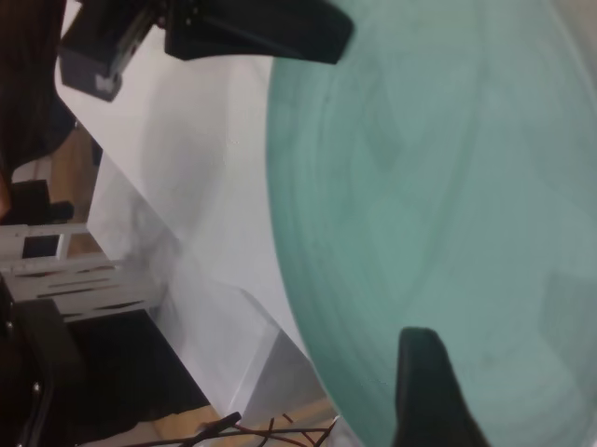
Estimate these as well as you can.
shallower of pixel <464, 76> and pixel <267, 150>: Pixel <464, 76>.
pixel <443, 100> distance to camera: 12.5 inches.
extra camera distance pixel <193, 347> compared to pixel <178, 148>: 25.1 inches.
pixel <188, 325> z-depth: 45.7 inches.
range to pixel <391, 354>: 13.8 inches.
